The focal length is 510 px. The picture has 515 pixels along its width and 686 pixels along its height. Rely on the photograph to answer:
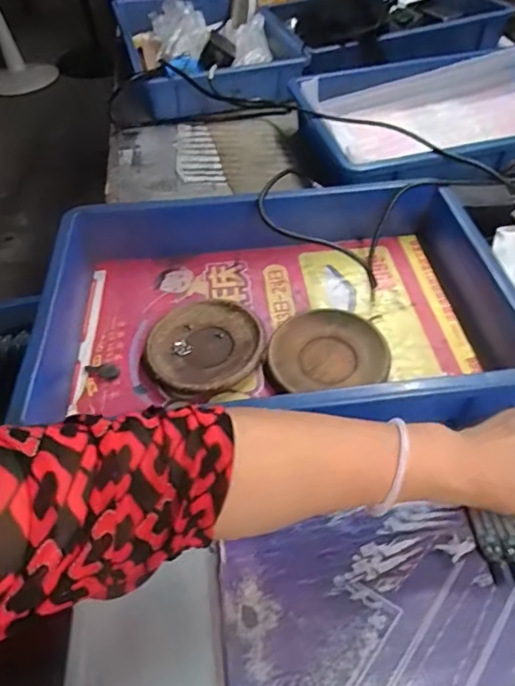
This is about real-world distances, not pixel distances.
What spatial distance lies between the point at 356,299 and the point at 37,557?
402 millimetres

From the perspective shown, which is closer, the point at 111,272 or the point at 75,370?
the point at 75,370

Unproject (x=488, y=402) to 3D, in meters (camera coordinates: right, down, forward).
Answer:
(0.187, 0.047, 0.413)

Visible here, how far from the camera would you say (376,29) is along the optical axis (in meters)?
0.81

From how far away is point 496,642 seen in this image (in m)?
0.36

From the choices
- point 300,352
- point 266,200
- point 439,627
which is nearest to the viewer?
point 439,627

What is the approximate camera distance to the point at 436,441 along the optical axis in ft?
1.17

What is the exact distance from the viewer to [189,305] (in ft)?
1.78

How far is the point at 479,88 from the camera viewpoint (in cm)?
79.8

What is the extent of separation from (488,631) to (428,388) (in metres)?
0.17

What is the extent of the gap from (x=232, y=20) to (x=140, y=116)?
403mm

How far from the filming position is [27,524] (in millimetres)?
234

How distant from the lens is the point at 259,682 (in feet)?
1.15

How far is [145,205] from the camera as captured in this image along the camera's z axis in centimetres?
55.3

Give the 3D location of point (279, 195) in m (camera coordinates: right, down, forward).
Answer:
(0.025, -0.166, 0.560)

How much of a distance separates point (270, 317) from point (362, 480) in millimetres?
248

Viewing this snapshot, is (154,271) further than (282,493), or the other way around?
(154,271)

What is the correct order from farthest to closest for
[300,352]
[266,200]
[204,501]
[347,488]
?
1. [266,200]
2. [300,352]
3. [347,488]
4. [204,501]

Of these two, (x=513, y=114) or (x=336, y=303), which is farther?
(x=513, y=114)

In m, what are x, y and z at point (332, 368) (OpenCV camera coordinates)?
(0.072, 0.023, 0.493)

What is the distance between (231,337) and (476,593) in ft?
0.97

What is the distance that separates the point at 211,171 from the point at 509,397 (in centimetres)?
51.5

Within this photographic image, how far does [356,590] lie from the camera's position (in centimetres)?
38.5
